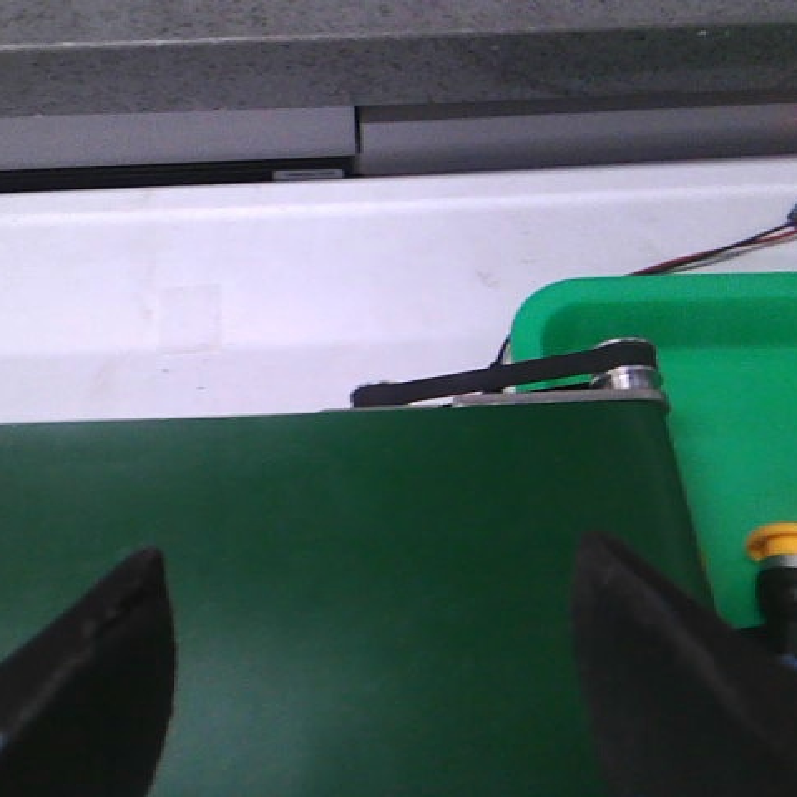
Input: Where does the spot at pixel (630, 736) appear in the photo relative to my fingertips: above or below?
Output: below
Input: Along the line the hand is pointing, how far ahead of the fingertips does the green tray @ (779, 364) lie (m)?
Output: 0.265
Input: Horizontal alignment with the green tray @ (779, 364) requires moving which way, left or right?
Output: right
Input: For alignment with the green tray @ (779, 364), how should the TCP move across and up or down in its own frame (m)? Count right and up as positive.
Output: [0.188, -0.057]
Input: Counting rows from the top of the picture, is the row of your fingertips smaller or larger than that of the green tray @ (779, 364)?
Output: larger
